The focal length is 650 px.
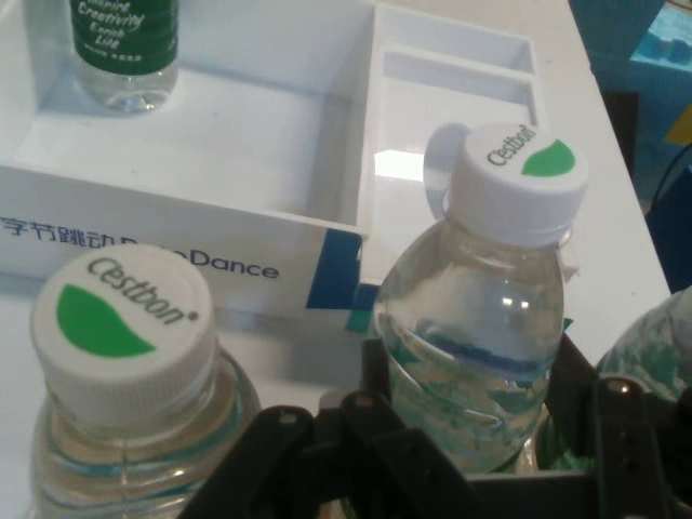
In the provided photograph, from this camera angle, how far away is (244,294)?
13.13 inches

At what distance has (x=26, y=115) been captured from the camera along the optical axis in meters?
0.38

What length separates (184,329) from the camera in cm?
12.5

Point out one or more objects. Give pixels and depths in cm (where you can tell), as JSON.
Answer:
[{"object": "back bottle", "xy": [119, 367]}, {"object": "white open box", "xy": [271, 140], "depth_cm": 43.0}]

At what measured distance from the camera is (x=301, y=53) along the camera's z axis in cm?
44.7

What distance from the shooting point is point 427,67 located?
391 mm

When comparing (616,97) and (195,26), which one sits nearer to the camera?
(195,26)

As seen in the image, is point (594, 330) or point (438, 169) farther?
point (594, 330)

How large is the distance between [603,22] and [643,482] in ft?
3.58

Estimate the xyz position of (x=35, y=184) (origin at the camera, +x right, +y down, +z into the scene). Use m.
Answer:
(-0.132, -0.031, 0.280)

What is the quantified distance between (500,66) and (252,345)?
0.25 m

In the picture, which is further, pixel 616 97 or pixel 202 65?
pixel 616 97

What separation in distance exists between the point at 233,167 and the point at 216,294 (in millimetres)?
105

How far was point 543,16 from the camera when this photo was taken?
61.6cm

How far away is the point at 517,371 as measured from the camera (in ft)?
0.55

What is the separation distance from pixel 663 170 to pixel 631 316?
1.04m

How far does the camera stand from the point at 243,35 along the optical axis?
43.8 centimetres

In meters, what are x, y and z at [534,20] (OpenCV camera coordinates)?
(0.173, -0.220, 0.610)
